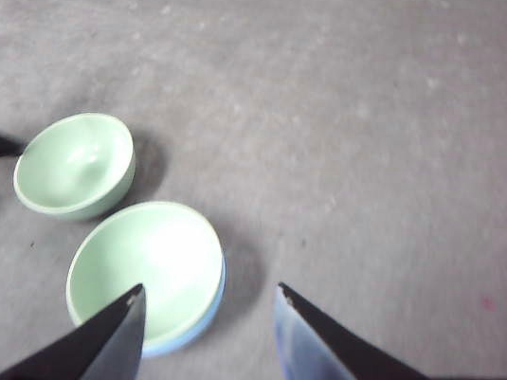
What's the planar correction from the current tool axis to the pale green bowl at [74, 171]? It's 166 millimetres to the left and 70 millimetres down in the gripper's frame.
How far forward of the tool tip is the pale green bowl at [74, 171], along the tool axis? About 388 millimetres.
